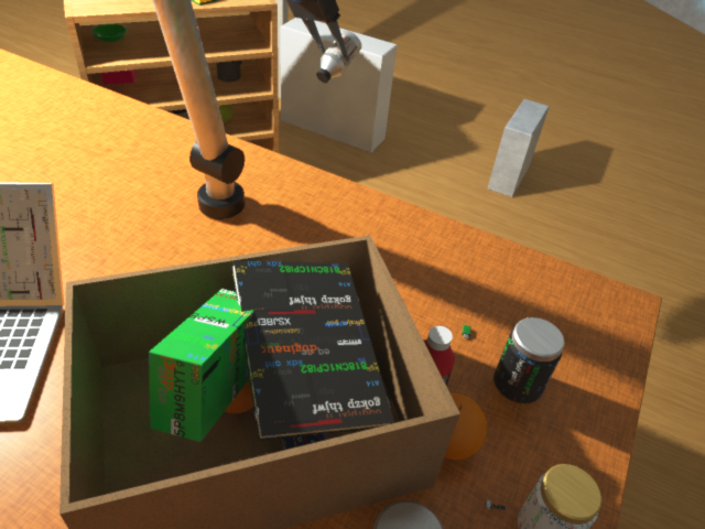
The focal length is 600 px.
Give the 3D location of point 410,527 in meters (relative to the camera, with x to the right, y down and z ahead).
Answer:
(0.067, 0.303, 0.688)

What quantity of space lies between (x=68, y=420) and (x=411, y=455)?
367 millimetres

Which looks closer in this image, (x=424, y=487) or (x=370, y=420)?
(x=370, y=420)

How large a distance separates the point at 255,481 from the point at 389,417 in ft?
0.560

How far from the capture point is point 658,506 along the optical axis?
1471 millimetres

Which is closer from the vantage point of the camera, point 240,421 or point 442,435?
point 442,435

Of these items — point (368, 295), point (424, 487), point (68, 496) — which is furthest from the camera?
point (368, 295)

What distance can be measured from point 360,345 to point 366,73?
1753 millimetres

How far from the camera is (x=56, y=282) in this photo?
2.977 feet

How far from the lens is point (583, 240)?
2.193 metres

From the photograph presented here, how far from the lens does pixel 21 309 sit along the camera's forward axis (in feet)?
2.967

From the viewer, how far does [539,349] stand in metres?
0.791

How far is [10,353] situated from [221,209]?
413 mm

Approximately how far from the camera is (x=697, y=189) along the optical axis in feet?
8.192

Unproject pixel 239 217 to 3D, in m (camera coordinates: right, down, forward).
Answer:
(-0.211, -0.087, 1.115)

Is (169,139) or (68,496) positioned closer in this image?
(68,496)

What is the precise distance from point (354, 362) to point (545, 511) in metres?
0.270

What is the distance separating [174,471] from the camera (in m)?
0.749

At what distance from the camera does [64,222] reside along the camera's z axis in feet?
3.510

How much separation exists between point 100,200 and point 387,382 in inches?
25.74

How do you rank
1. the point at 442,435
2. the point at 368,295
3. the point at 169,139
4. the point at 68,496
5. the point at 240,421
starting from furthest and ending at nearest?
the point at 169,139 → the point at 368,295 → the point at 240,421 → the point at 442,435 → the point at 68,496

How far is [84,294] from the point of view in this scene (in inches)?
29.60

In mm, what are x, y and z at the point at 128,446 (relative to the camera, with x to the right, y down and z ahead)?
(-288, 234, 767)
